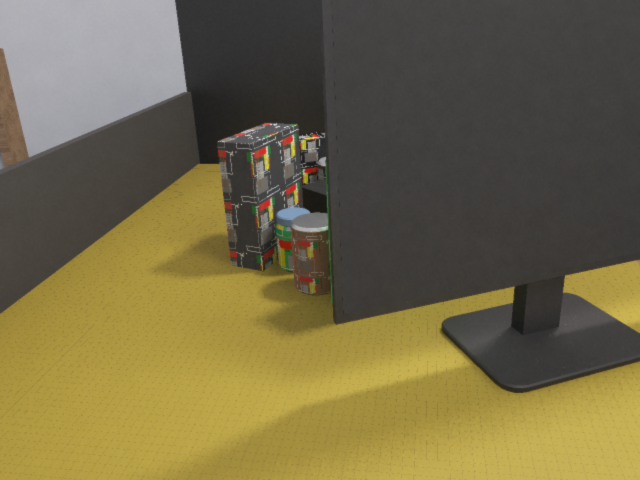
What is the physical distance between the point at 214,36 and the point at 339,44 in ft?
3.656

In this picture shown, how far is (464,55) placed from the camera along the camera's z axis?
589 mm

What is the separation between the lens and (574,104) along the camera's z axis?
2.136 feet

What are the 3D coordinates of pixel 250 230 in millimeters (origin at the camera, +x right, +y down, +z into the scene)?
(-114, -16, 979)

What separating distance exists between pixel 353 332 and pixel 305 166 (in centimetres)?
52.3

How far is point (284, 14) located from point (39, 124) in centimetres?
183.8

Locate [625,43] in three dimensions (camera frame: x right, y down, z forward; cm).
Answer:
(32.9, -21.2, 64.4)

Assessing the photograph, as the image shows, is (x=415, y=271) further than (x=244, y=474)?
Yes

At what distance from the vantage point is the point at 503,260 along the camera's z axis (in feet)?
2.282

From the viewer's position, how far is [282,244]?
0.971 meters

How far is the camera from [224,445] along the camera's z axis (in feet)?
2.018

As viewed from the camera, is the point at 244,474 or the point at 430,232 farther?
the point at 430,232

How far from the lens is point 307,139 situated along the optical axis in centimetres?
122.5

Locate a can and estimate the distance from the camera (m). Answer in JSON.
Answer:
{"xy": [311, 253], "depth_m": 0.880}

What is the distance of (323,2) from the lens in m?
0.529

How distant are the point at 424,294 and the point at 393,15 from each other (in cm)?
30.0

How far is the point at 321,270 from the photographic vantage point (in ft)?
2.923

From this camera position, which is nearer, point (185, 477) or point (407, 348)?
point (185, 477)
